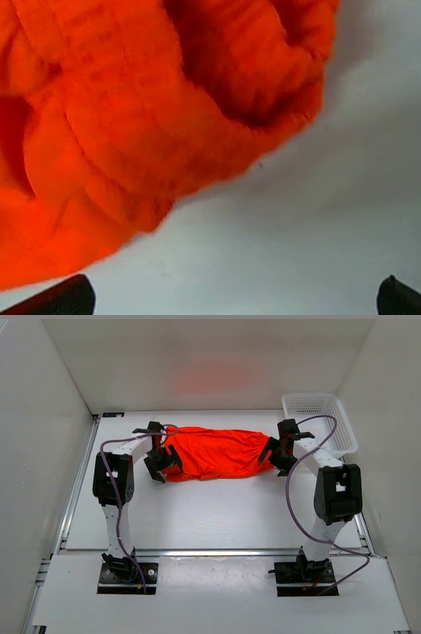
(1) In which lateral direction, left or right, does the elastic waistband at (165, 81) sit relative to the gripper?
Solution: Left
(2) Robot, how far forward along the approach axis is the elastic waistband at (165, 81) from your fingertips?
Solution: 2.8 centimetres
